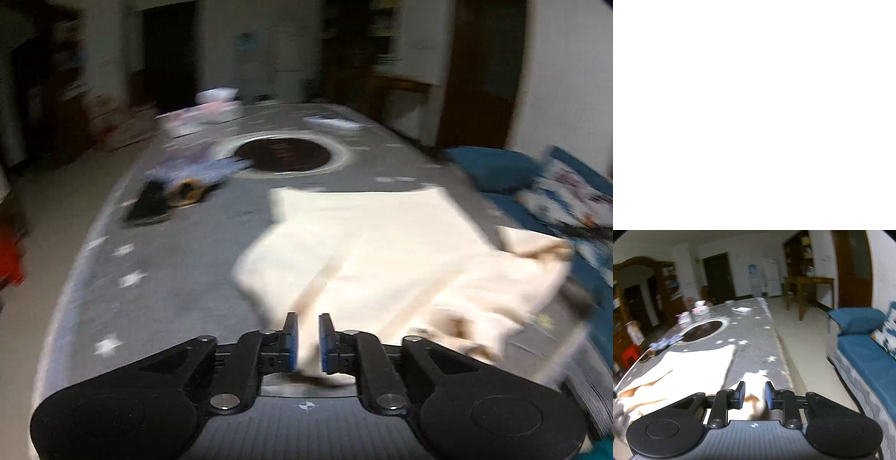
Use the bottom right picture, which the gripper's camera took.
how far away is the hotplate at column 703, row 330 from the camera in this shot
[inches] Tell me briefly.
24.0in from the camera.
hey which is further back, the point at column 766, row 409 or the sofa at column 864, row 354
Tell me briefly.
That's the sofa at column 864, row 354.
Would the point at column 661, row 342 be more than 14in from the camera in this shot? Answer yes or no.
yes
Tell me the distance from the camera to the white remote at column 741, row 309. [inches] Tell me briefly.
About 29.0in from the camera.
What depth would a depth sensor at the camera report for the point at column 728, row 268? [inches] Tell me briefly.
It's about 159.9in away.
I need to know: is the point at column 657, row 407 nearer the camera than the point at column 717, row 281 is? Answer yes or no.
yes
